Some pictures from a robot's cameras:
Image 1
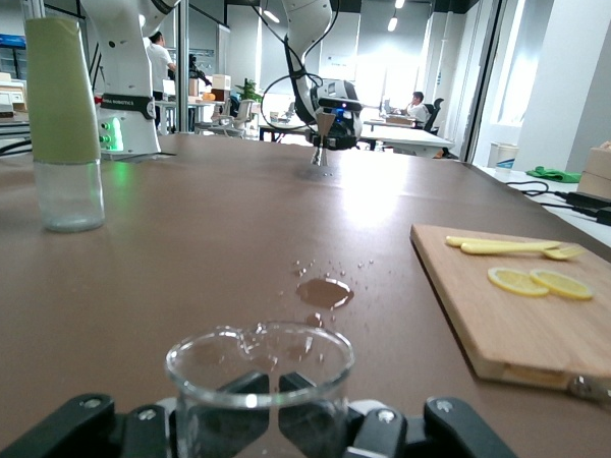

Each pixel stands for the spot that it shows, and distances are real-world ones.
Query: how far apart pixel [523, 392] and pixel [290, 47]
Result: They're about 869 millimeters apart.
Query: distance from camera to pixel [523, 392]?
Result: Roughly 263 millimeters.
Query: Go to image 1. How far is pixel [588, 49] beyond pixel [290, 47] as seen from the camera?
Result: by 1626 millimeters
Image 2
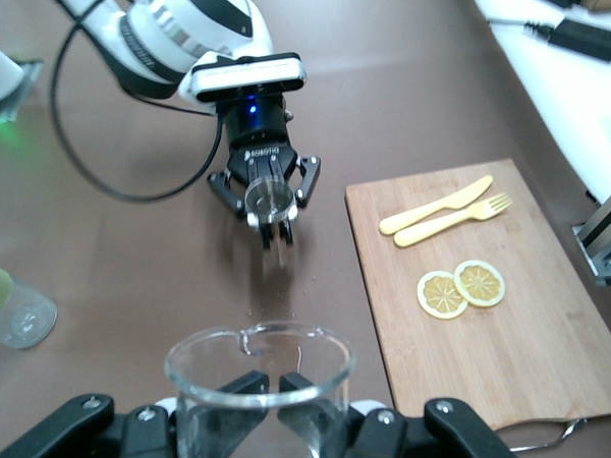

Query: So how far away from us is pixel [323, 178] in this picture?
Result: Roughly 591 millimeters from the viewpoint.
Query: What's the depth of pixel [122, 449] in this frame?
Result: 94 millimeters, roughly.
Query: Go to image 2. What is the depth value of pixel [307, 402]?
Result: Estimated at 100 millimeters.
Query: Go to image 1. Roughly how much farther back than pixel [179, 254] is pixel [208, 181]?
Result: 375 millimeters behind.
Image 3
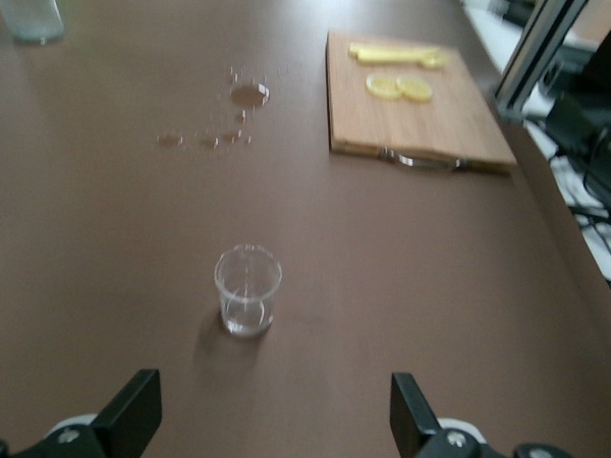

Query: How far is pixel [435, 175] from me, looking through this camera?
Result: Roughly 486 millimeters.
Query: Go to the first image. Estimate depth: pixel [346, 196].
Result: About 788 millimeters from the camera.
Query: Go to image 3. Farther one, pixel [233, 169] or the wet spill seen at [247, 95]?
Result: The more distant is the wet spill seen at [247, 95].
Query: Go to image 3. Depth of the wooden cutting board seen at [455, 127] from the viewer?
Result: About 537 millimeters.
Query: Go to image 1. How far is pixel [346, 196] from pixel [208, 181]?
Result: 286 millimeters or so.
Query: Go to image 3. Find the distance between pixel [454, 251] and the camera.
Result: Roughly 403 millimeters from the viewpoint.
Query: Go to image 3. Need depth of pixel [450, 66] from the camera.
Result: I'd estimate 667 millimeters.
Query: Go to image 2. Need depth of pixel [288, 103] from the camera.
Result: Roughly 692 millimeters.
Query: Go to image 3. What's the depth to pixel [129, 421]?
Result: It's roughly 121 millimeters from the lens.
